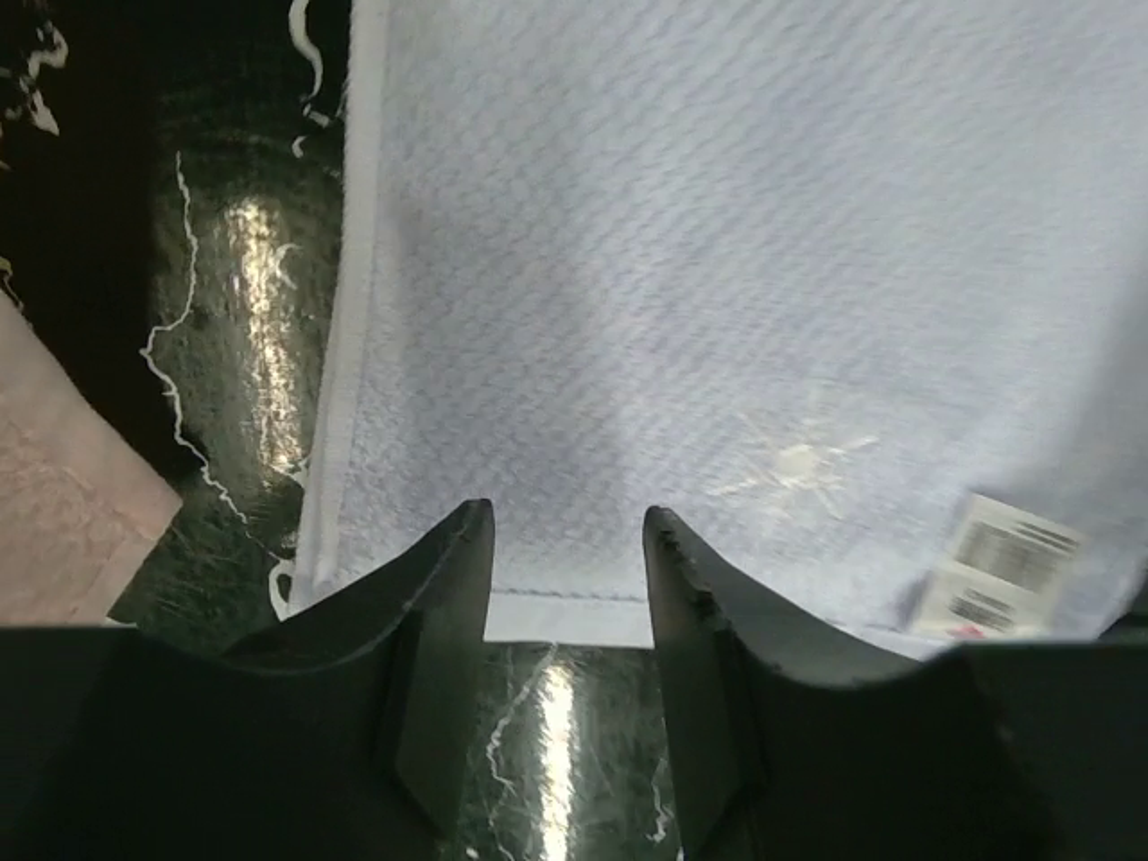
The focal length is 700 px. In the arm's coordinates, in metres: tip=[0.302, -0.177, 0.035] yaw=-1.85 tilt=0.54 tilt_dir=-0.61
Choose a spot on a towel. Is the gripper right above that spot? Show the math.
Towel: at (779, 269)
Where the gripper would land: (546, 473)
Error right in the picture: about 0.055 m
Error up in the picture: about 0.050 m
Picture right, in the arm's axes = (cos(yaw), sin(yaw)) = (cos(-1.85), sin(-1.85)) = (-0.276, -0.961)
Picture up, in the arm's axes = (-sin(yaw), cos(yaw)) = (0.961, -0.276)
Move = error right * picture right + error up * picture up = 0.055 * (-0.276, -0.961) + 0.050 * (0.961, -0.276) = (0.033, -0.067) m
Goal = tip + move = (0.302, -0.177) + (0.033, -0.067) = (0.335, -0.244) m
Length of the move = sqrt(0.033^2 + (-0.067)^2) = 0.075 m
Lined up (within 0.02 m)? 0.075 >= 0.02, so no
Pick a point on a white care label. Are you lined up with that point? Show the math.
White care label: at (994, 587)
Where the gripper would land: (546, 473)
Error right in the picture: about 0.129 m
Error up in the picture: about -0.039 m
Picture right, in the arm's axes = (cos(yaw), sin(yaw)) = (cos(-1.85), sin(-1.85)) = (-0.276, -0.961)
Picture up, in the arm's axes = (-sin(yaw), cos(yaw)) = (0.961, -0.276)
Move = error right * picture right + error up * picture up = 0.129 * (-0.276, -0.961) + (-0.039) * (0.961, -0.276) = (-0.073, -0.113) m
Goal = tip + move = (0.302, -0.177) + (-0.073, -0.113) = (0.229, -0.290) m
Length of the move = sqrt((-0.073)^2 + (-0.113)^2) = 0.135 m
Lined up (within 0.02 m)? 0.135 >= 0.02, so no
